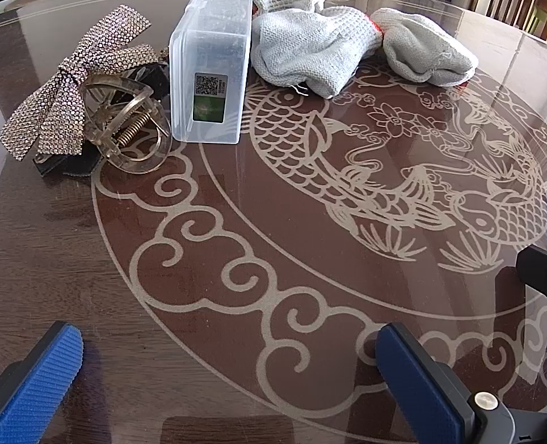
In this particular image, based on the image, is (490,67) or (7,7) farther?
(7,7)

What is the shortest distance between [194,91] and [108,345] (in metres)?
0.106

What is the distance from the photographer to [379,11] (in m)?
0.234

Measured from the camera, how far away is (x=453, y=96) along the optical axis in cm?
23.4

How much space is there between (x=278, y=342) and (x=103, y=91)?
12.9cm

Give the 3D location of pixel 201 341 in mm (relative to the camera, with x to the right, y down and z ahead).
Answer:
(-23, 40, 111)

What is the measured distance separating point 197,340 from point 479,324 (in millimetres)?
114

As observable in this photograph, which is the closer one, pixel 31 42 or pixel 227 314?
pixel 227 314

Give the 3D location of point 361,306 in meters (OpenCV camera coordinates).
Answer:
(0.033, 0.031, 0.125)

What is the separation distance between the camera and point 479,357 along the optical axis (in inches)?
4.56

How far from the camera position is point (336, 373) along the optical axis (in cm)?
10.9

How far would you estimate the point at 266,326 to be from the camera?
0.117 metres

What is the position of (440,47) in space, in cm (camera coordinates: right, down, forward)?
(12.2, -12.2, 20.6)

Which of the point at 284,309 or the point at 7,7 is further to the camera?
the point at 7,7

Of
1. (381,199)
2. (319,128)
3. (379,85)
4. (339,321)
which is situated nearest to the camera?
(339,321)

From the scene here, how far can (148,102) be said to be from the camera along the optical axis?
0.134 meters

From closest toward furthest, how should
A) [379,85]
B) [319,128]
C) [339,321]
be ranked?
[339,321], [319,128], [379,85]

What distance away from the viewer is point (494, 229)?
0.156 m

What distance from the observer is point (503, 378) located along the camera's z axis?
0.111 m

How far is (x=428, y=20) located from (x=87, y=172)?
258 millimetres

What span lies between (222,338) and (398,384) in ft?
0.195

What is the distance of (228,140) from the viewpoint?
0.541 ft

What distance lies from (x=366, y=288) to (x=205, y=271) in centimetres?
6.2
